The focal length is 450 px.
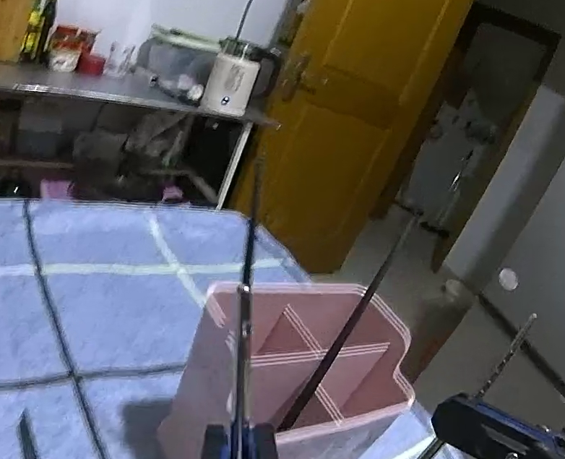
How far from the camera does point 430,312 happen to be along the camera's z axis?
248.4cm

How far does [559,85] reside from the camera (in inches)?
95.29

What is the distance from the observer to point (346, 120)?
5.894 ft

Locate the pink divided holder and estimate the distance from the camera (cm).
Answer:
[199,391], 26.0 cm

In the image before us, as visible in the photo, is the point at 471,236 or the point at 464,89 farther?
the point at 464,89

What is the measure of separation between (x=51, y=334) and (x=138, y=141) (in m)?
1.33

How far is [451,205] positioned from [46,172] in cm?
357.6

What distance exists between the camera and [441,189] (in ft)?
13.03

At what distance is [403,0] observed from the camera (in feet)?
5.23

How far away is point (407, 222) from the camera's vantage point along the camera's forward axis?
3.63 meters

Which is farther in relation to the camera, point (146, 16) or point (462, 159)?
point (462, 159)

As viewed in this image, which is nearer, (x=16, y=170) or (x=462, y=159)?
(x=16, y=170)

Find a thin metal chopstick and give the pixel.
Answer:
[243, 348]

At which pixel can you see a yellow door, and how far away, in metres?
(373, 66), 1.709 metres

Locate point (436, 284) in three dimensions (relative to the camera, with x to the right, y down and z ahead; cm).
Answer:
(107.0, 34.3, 293.7)

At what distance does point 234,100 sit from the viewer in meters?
1.36

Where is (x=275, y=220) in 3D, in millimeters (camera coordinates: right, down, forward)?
(-29, -37, 1893)

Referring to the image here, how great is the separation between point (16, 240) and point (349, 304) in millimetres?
368

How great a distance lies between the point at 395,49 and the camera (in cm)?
172.6

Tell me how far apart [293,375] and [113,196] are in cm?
122.9
